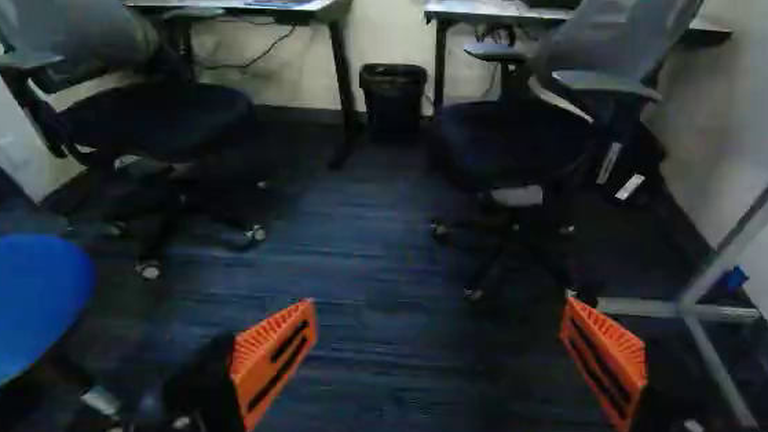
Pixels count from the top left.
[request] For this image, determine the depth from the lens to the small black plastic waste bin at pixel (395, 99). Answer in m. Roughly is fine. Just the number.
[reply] 1.86
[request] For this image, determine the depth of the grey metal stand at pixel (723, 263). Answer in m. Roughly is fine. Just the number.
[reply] 0.91
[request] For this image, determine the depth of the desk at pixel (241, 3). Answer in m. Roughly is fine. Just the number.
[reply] 1.30
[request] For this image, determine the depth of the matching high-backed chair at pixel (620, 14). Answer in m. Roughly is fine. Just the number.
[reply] 0.85
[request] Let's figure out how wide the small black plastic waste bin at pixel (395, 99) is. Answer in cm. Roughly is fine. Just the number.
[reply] 32
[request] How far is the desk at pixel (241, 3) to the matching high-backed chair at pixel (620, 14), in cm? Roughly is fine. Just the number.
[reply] 138
